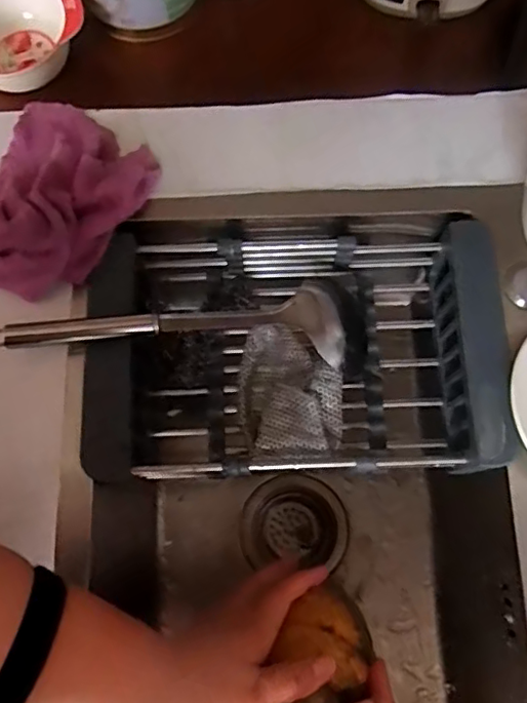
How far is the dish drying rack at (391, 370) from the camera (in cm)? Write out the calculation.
Edge pixels: (85, 351), (508, 343)
Actual size ~ 34.8 cm
Apparent size = sqrt((508 - 85)**2 + (351 - 343)**2) = 423 px
Focal length ~ 600 px
Depth = focal length * actual size / apparent size = 600 * 34.8 / 423 = 49.4 cm
